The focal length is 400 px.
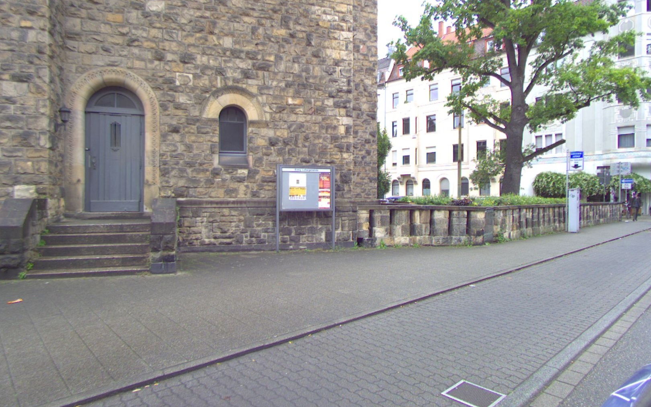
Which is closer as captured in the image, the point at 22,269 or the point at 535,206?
the point at 22,269

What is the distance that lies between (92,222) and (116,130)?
2.02 metres

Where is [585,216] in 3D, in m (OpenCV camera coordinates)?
(11.95, 0.57, 19.13)

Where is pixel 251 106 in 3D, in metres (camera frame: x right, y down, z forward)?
(-1.79, -2.22, 9.42)

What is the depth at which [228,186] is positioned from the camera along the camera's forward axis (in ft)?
30.4

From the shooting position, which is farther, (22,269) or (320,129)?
(320,129)

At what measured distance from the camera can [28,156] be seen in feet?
22.9

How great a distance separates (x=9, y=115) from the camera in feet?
22.4

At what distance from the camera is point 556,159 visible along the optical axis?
3863cm

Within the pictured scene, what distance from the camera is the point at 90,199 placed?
8.50 meters

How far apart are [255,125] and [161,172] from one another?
2406 mm

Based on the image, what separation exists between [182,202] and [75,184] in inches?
86.7

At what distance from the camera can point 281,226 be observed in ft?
31.2

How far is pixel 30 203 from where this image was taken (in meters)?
6.30

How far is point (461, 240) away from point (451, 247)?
640mm

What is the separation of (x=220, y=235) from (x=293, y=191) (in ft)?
6.45

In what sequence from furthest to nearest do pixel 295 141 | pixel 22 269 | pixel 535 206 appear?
pixel 535 206, pixel 295 141, pixel 22 269

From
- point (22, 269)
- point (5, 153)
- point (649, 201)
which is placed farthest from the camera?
point (649, 201)

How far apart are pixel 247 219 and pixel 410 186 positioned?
43327 millimetres

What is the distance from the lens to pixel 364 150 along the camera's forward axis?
13949 millimetres

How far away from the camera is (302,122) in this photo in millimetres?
9837

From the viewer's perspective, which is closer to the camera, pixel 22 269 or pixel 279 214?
pixel 22 269

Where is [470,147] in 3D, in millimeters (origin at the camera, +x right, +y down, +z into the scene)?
(15641, -5896, 44171)
